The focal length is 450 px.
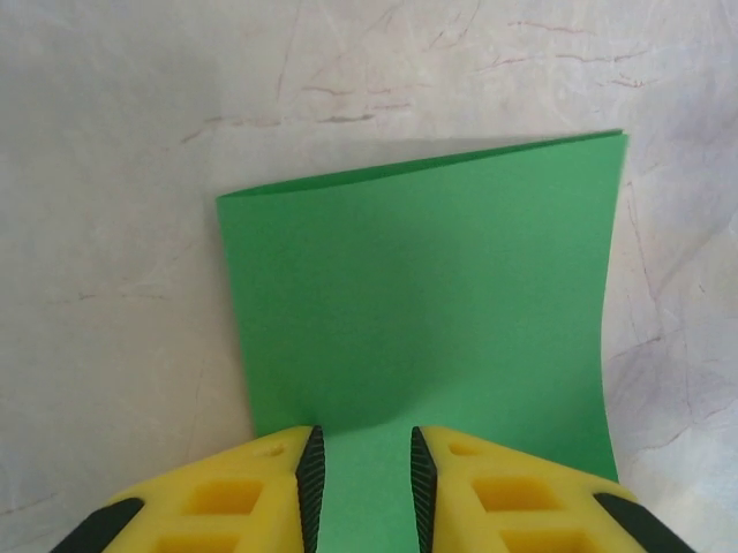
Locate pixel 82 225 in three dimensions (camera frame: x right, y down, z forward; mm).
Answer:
(-40, -8, 64)

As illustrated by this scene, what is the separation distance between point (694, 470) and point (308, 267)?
20.1 cm

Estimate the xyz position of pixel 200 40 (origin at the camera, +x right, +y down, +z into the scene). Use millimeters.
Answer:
(-23, -34, 64)

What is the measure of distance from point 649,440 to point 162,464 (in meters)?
0.164

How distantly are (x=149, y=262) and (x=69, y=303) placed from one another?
0.012m

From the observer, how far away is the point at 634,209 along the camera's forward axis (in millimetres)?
120

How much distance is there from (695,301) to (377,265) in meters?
0.124

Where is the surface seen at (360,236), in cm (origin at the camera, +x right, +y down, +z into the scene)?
(0.0, -0.8, 8.3)

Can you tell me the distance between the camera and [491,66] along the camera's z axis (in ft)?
0.286

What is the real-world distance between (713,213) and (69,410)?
0.567 ft

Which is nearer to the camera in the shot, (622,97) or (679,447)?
(622,97)

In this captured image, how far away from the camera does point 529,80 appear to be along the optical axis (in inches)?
3.63

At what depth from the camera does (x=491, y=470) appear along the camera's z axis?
0.070 m

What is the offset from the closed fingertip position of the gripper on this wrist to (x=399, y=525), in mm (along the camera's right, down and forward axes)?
(8, 27, 19)

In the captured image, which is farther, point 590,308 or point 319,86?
point 590,308

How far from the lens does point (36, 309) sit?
0.211 ft

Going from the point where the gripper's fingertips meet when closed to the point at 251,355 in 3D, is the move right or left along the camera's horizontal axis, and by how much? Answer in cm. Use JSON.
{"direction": "left", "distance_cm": 2.1}

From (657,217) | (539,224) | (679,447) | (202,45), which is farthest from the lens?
(679,447)

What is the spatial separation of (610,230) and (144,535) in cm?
11.6

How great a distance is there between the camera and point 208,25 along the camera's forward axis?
0.210 ft

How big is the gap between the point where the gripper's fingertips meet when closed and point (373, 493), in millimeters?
19

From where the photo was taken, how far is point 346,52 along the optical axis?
74 millimetres

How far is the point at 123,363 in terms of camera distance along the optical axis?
0.236 feet

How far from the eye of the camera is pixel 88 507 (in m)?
0.076

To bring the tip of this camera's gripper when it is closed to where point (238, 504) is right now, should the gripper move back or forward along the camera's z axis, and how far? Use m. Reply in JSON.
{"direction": "back", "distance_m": 0.022}

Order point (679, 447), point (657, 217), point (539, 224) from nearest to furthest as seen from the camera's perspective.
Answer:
point (539, 224) → point (657, 217) → point (679, 447)

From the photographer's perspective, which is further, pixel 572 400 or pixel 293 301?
pixel 572 400
